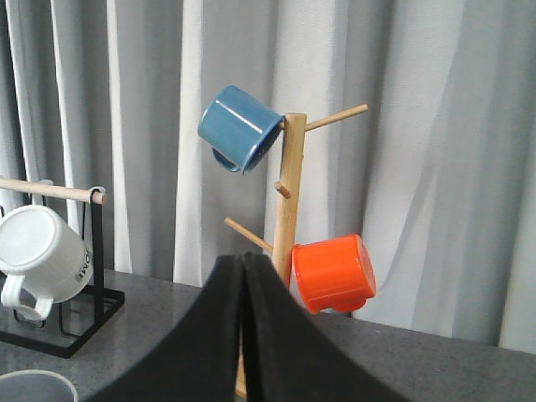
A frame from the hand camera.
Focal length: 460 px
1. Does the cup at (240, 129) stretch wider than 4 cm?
yes
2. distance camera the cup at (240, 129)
46 cm
